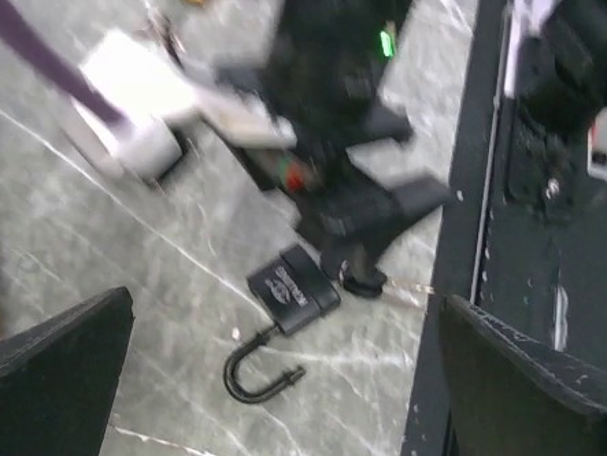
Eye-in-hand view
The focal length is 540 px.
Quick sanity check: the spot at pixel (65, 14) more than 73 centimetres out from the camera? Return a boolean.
false

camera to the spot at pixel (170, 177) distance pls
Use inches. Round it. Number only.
8

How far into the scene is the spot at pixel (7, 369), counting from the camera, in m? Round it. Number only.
0.09

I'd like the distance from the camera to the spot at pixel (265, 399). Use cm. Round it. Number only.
37

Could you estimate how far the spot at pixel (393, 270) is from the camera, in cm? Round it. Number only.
42

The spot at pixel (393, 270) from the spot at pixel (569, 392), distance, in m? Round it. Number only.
0.35

